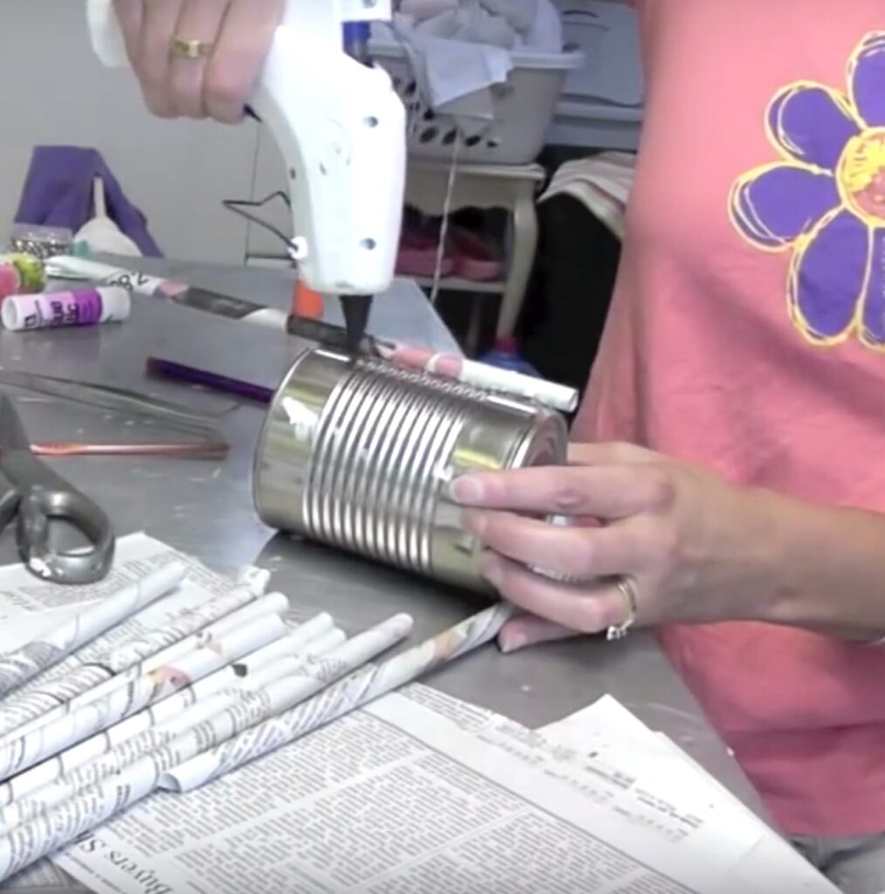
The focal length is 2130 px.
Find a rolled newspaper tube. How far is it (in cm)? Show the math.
Pixel: (339, 699)
Edge pixels: (161, 787), (513, 610)
Apparent span = √((513 - 161)² + (787 - 610)²) = 394 px
True span ≈ 13.0 cm
Depth = focal length · true span / apparent span = 2130 · 13.0 / 394 = 70.3 cm
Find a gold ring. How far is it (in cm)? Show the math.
Pixel: (631, 608)
Edge pixels: (619, 638), (631, 578)
Apparent span = √((631 - 619)² + (638 - 578)²) = 61 px
True span ≈ 2.2 cm
Depth = focal length · true span / apparent span = 2130 · 2.2 / 61 = 76.8 cm
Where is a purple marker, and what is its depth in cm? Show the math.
Pixel: (208, 380)
Edge pixels: (147, 364), (272, 396)
Apparent span = √((272 - 147)² + (396 - 364)²) = 129 px
True span ≈ 5.9 cm
Depth = focal length · true span / apparent span = 2130 · 5.9 / 129 = 97.4 cm
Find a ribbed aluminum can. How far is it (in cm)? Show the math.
Pixel: (391, 458)
Edge pixels: (257, 456), (562, 461)
Apparent span = √((562 - 257)² + (461 - 456)²) = 305 px
True span ≈ 11.0 cm
Depth = focal length · true span / apparent span = 2130 · 11.0 / 305 = 76.8 cm
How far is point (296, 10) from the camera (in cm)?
78.3
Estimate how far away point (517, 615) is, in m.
0.76
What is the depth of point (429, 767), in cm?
68.1
